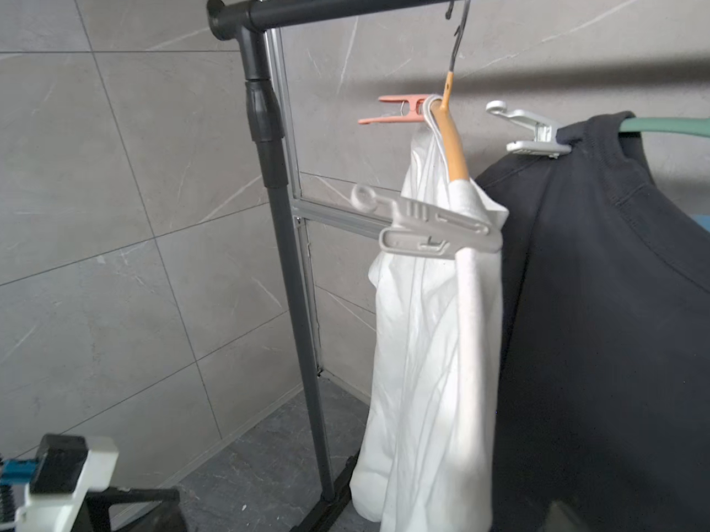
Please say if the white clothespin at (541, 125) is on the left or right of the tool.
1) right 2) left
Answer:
1
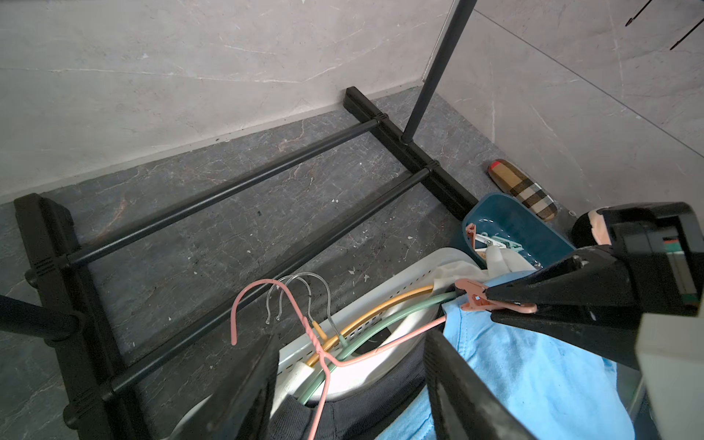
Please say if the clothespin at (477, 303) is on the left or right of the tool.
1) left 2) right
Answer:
2
